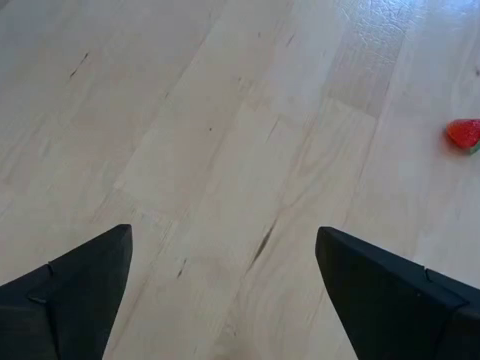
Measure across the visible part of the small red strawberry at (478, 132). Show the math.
Physical span ≈ 2.2 cm
Opposite edges: (477, 150), (479, 119)
Apparent span = √((479 - 477)² + (150 - 119)²) = 31 px
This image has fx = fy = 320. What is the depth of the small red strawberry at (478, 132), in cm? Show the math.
Depth = focal length · physical span / apparent span = 320 · 2.2 / 31 = 22.7 cm
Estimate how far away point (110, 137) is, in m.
0.209
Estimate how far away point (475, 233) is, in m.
0.212
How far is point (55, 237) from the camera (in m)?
0.185
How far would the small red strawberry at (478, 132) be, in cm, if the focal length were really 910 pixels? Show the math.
Depth = focal length · physical span / apparent span = 910 · 2.2 / 31 = 64.6 cm
